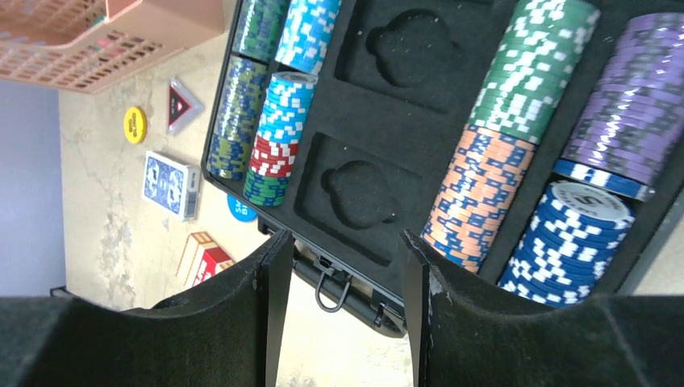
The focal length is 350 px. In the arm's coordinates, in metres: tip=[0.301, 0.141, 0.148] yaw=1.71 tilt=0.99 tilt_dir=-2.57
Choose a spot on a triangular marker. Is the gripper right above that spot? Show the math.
Triangular marker: at (186, 106)
Where the gripper would land: (419, 218)
Offset right in the picture ≈ -0.302 m
Offset up in the picture ≈ 0.114 m
Picture right, in the arm's axes = (cos(yaw), sin(yaw)) = (cos(1.71), sin(1.71)) = (-0.139, 0.990)
Picture up, in the arm's axes = (-sin(yaw), cos(yaw)) = (-0.990, -0.139)
Move = offset right × picture right + offset up × picture up = -0.302 × (-0.139, 0.990) + 0.114 × (-0.990, -0.139) = (-0.071, -0.315) m
New position = tip + move = (0.301, 0.141) + (-0.071, -0.315) = (0.230, -0.174) m
Distance to move = √((-0.071)² + (-0.315)²) = 0.323 m
Lined up (within 0.02 m)? 0.323 ≥ 0.02, so no
